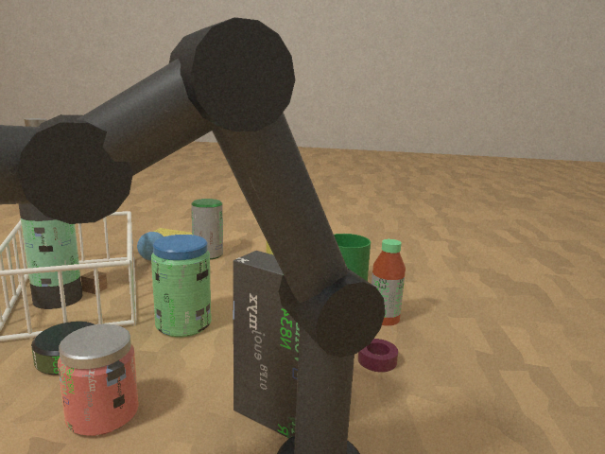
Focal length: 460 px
Question: I'd like the distance from the camera to the jar at (181, 285).
Answer: ~0.654m

Question: Identify whichever of the bottle at (389, 279) and pixel (235, 289) lies farther from the camera.
Answer: the bottle at (389, 279)

Question: Not the pixel distance, the real one: how far is the jar at (181, 285) from the box at (264, 345)?
Answer: ~0.220m

